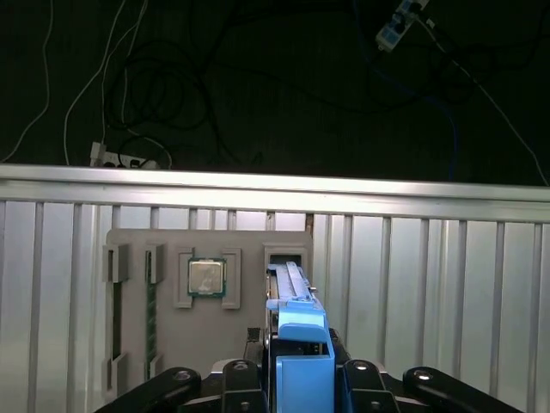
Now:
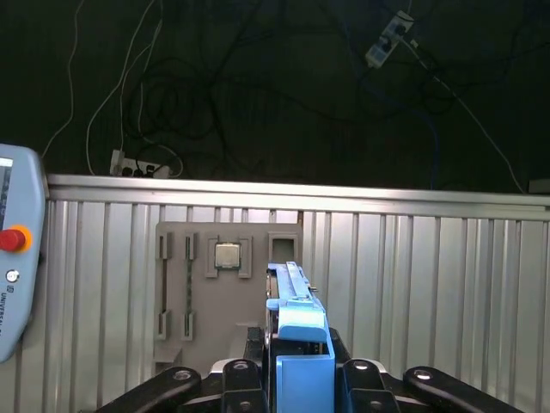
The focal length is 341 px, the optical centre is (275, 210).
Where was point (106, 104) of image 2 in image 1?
[87, 92]
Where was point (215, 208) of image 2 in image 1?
[189, 210]
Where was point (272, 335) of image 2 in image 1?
on the gripper
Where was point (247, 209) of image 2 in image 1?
[234, 211]
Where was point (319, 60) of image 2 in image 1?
[324, 42]
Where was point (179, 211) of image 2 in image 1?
[139, 213]
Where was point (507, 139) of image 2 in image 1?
[534, 131]
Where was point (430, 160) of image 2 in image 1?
[448, 154]
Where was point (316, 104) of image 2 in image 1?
[321, 91]
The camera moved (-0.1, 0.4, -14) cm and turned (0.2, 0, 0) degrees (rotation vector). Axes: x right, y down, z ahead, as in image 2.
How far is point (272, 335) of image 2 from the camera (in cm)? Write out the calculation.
In image 1: it moves with the camera, so can't triangulate
Depth by eye: about 13.4 cm
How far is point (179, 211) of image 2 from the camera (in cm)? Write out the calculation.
In image 1: (139, 213)
Lens distortion: small
Without the rotation = (139, 213) rotated by (-0.2, 0, 0) degrees = (139, 214)
Shift in x = 139 - 179 = -40 px
Pixels from centre = 139 - 275 = -136 px
Depth = (focal length * move right - pixels from centre * move ahead) / shift = (341 * (-0.1) - (-136) * (-14)) / (-40) = (-34.1 - 1904) / (-40) = -1938.1 / (-40) = 48.5 cm
